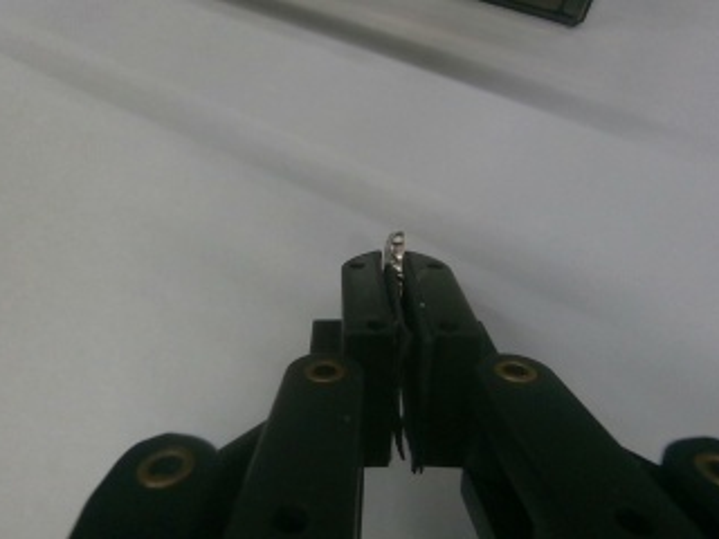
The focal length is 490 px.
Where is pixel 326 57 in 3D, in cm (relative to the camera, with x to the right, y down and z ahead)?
(-1.3, -8.3, 18.9)

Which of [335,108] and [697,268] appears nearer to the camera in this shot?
[697,268]

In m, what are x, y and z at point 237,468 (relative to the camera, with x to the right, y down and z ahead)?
(-0.016, 0.026, 0.063)

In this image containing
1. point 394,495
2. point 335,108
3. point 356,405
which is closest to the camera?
point 356,405

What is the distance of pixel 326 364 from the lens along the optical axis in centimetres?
7.4

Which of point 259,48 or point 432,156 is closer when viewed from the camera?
point 432,156

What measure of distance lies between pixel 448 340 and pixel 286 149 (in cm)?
11.3

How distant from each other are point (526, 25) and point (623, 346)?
0.431 feet

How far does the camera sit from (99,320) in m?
0.141

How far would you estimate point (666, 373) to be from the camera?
130 mm

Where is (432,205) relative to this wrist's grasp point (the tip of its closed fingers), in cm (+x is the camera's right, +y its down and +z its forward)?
(1.8, -2.7, 4.3)

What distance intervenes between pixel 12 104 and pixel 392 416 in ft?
0.633

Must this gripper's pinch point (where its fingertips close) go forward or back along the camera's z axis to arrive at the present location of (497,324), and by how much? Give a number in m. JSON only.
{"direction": "forward", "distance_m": 0.025}

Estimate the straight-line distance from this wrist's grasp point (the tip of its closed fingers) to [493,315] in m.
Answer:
0.042

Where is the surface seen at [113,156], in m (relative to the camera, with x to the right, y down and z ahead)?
(-0.087, -0.040, 0.169)

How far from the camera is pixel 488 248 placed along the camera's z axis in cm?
14.9

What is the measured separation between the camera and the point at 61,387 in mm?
132

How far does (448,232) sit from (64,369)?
11.8 centimetres

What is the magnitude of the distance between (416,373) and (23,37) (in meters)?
0.225

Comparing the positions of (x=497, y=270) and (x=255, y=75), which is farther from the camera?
(x=255, y=75)

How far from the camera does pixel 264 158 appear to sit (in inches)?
6.56

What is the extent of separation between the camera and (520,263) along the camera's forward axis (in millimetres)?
146

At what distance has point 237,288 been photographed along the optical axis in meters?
0.144

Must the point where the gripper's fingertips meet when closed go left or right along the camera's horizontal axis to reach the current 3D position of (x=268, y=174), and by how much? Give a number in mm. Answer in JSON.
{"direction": "left", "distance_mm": 36}

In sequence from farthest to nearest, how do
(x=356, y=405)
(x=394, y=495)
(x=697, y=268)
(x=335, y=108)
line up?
(x=335, y=108) > (x=697, y=268) > (x=394, y=495) > (x=356, y=405)

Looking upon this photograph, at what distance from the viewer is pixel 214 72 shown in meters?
0.187
